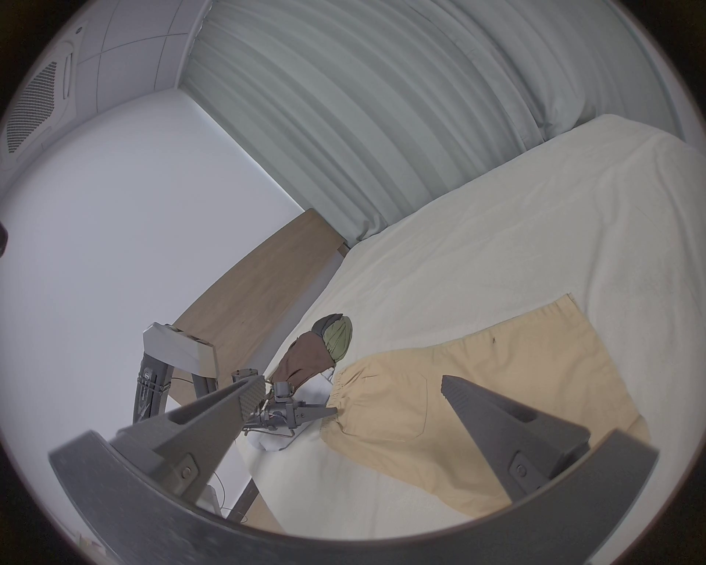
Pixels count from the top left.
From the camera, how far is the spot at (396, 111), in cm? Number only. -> 79.5
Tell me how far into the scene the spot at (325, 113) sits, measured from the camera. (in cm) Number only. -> 93.1
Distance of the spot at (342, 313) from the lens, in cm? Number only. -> 75.6
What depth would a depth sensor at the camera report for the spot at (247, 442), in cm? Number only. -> 48.0
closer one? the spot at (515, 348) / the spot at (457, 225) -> spot at (515, 348)
